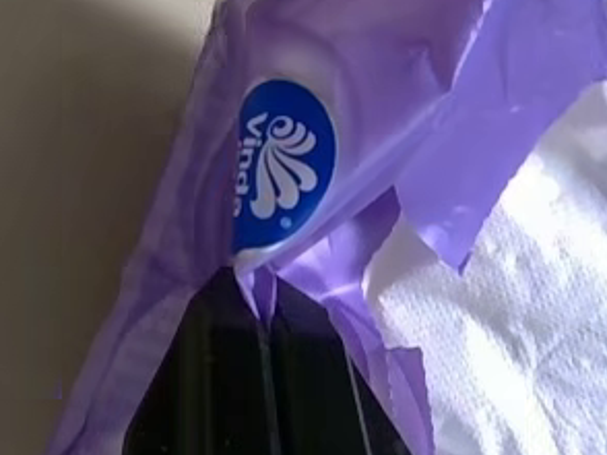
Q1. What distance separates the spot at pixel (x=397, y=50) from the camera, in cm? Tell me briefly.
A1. Measured from the camera, the spot at pixel (x=397, y=50) is 10.0cm away.

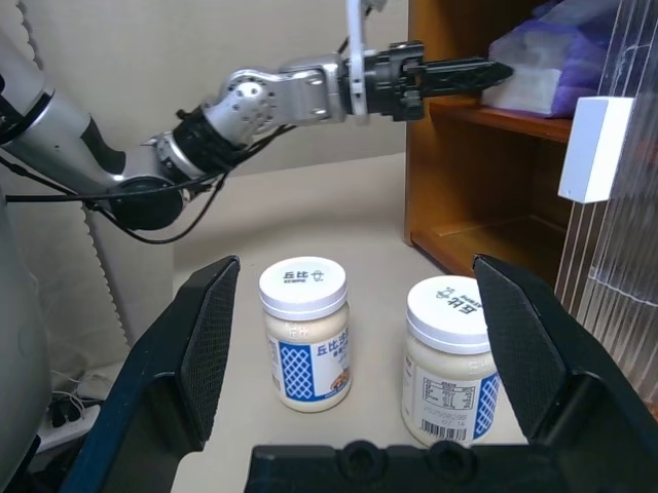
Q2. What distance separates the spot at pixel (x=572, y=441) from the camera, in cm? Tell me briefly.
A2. Measured from the camera, the spot at pixel (x=572, y=441) is 7.0cm away.

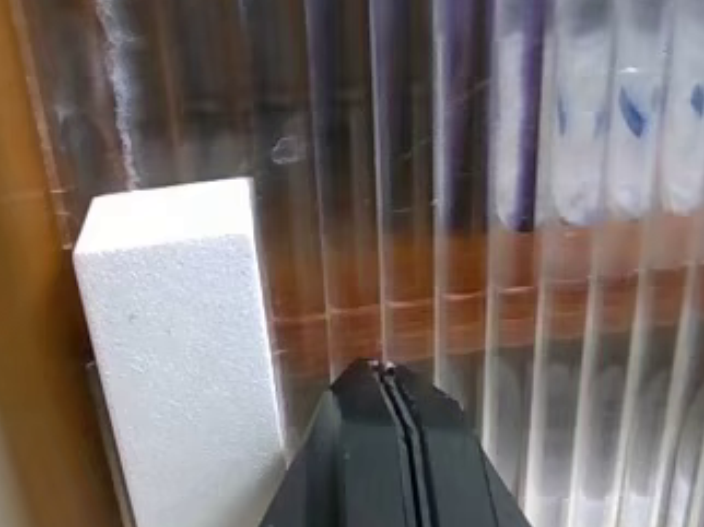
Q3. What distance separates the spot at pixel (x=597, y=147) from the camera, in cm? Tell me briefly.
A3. Measured from the camera, the spot at pixel (x=597, y=147) is 11.0cm away.

